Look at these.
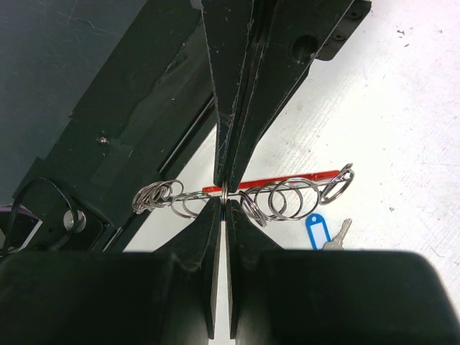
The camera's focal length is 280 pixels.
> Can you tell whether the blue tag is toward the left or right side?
Right
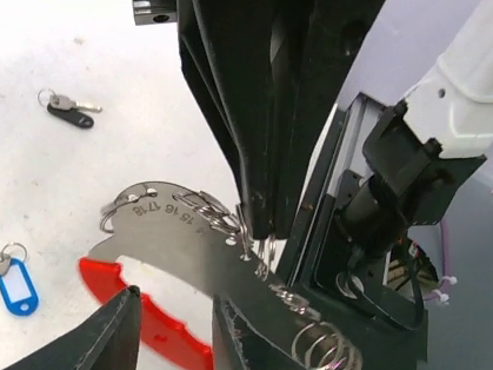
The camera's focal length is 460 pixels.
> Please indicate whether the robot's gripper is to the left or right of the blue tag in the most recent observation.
Right
